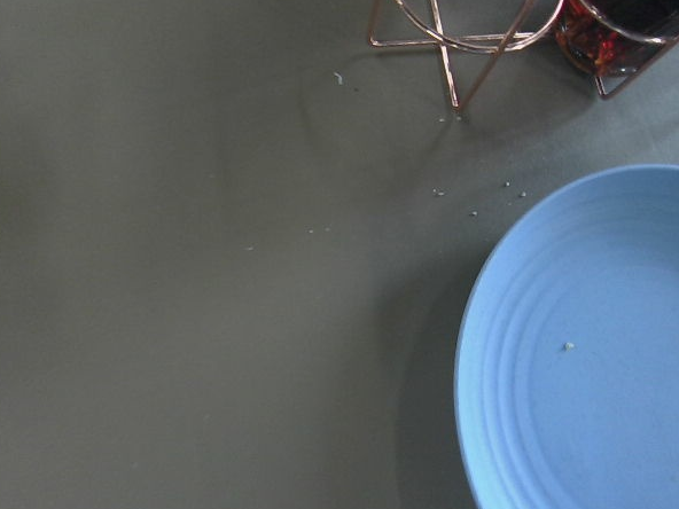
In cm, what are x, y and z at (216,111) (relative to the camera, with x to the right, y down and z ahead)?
(-6.4, -7.5, 28.2)

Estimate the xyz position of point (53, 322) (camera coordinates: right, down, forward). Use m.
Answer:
(-0.133, 0.032, 0.249)

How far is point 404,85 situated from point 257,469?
0.697 ft

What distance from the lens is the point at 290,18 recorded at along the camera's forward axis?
0.300 meters

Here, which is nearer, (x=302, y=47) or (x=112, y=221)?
(x=112, y=221)

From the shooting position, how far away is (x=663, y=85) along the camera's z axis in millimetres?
315

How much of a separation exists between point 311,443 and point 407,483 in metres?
0.049

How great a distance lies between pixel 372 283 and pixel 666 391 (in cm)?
16.2

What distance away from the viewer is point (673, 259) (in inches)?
11.23

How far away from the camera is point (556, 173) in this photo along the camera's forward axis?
295 millimetres

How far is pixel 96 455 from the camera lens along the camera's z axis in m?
0.237

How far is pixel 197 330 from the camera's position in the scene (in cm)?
25.5

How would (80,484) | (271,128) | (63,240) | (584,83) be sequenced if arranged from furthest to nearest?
(584,83), (271,128), (63,240), (80,484)

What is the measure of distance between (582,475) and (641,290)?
102 mm

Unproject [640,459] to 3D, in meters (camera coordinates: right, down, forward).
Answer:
(0.150, 0.102, 0.260)

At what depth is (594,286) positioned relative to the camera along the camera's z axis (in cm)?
27.9

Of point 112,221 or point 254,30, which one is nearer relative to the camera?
point 112,221

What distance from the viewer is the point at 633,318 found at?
0.277 meters

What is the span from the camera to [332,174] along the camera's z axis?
280 mm

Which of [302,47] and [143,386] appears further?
[302,47]

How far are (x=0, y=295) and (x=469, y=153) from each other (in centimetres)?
24.4

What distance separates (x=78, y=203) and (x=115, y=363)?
8.1cm

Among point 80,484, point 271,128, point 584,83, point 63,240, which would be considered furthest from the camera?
point 584,83
